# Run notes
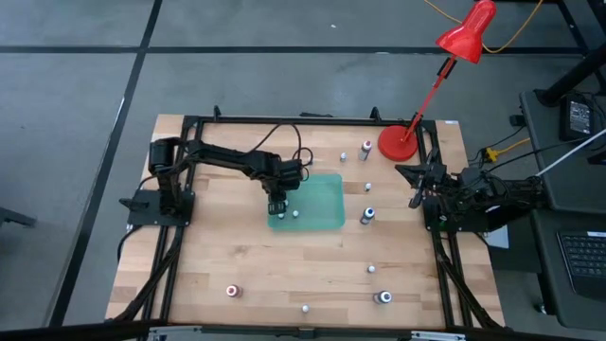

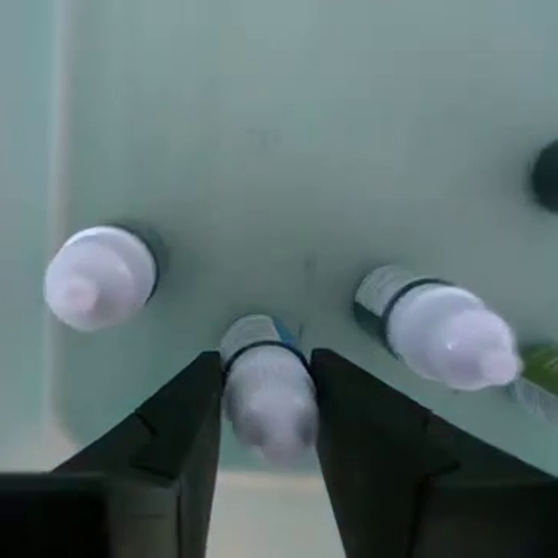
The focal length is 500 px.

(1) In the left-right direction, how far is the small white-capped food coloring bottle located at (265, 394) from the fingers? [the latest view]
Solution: 0.3 cm left.
